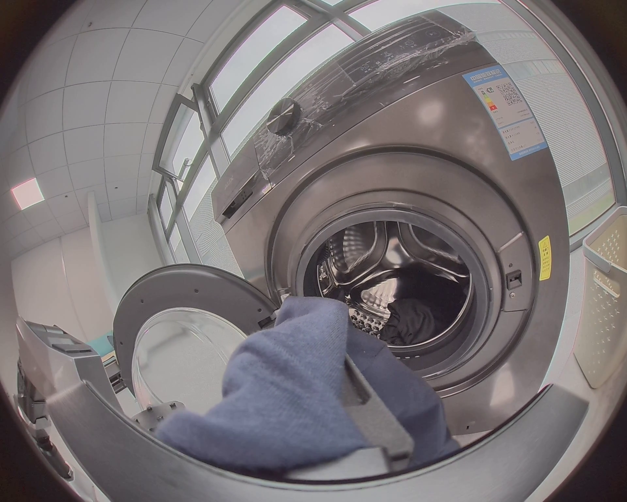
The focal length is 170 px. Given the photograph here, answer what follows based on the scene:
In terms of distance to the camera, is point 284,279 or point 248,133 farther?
point 248,133

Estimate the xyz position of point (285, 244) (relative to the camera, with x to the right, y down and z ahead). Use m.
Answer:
(-0.052, -0.011, 0.305)

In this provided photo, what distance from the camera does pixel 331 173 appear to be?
219 mm

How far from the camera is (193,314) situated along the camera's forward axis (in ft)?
0.888

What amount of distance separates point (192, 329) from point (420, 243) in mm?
577

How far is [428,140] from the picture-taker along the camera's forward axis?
14.5 cm

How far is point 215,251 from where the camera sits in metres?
1.882

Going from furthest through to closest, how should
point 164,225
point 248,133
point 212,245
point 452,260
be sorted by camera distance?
point 164,225 → point 212,245 → point 248,133 → point 452,260

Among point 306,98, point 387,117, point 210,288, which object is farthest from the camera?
point 210,288

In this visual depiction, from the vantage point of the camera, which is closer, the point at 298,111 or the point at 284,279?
the point at 298,111

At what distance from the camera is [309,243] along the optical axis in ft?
0.899

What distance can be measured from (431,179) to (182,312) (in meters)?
0.447

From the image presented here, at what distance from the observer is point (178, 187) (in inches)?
79.83

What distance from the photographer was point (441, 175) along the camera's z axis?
154 millimetres

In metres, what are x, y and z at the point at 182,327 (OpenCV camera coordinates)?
(-0.253, 0.146, 0.255)

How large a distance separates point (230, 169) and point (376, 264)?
0.471m

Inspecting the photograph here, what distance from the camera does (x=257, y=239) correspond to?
13.19 inches

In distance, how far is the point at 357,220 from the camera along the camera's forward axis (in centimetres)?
22.1

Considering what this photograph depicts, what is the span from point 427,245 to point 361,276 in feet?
0.752

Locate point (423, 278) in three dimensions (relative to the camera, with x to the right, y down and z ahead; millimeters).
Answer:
(313, 78, 437)

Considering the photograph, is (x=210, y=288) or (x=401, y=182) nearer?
(x=401, y=182)

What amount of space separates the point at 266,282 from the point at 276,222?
14.1 cm

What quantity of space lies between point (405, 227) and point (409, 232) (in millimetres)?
17
